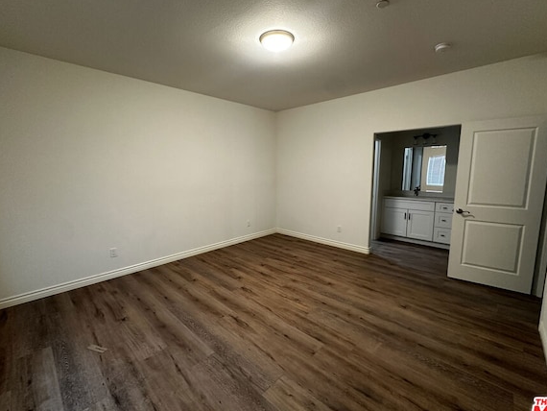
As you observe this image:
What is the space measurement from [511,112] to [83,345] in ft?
16.1

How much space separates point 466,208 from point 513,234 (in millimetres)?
519

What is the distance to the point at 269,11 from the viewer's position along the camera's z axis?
1.87 metres

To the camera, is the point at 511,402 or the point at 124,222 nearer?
the point at 511,402

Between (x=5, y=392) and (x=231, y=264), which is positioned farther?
(x=231, y=264)

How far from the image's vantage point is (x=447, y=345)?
6.58 feet

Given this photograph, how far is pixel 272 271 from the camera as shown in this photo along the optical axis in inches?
138

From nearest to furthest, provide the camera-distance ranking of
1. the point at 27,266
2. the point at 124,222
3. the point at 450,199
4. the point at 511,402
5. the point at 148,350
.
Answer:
the point at 511,402, the point at 148,350, the point at 27,266, the point at 124,222, the point at 450,199

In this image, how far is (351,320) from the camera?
2.35 meters

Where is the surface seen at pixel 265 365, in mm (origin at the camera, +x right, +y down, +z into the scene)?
(-60, 1188, 1812)

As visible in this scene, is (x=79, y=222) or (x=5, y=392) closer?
(x=5, y=392)

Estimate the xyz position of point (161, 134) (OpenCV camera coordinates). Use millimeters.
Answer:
(-1646, -1041, 3574)

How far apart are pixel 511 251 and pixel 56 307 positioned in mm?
5100

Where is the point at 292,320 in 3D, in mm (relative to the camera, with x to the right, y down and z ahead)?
(182, 1110, 2354)

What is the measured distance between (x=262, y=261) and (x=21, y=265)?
111 inches

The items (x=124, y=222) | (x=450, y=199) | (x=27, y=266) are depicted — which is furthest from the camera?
(x=450, y=199)

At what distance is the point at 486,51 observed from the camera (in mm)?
2464

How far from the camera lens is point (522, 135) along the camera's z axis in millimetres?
2625

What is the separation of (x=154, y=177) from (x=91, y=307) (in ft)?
5.89

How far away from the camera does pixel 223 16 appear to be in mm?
1938

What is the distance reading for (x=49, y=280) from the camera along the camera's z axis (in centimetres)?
280

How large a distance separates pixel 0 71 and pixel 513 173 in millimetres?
5502

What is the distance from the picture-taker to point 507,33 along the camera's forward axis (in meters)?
2.12
